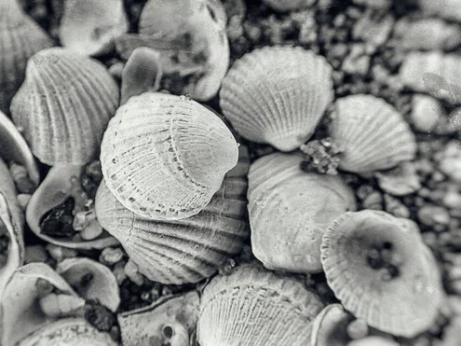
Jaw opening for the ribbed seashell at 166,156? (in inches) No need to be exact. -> ~1 in
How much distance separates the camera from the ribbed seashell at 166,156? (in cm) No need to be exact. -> ~14 cm
